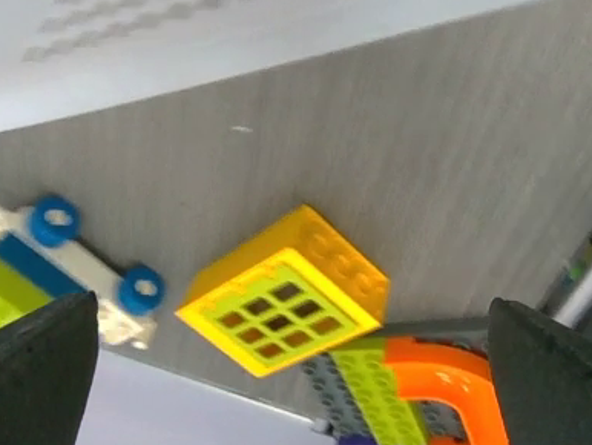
object width the yellow block at pixel (x=286, y=299) = 6.9 cm.
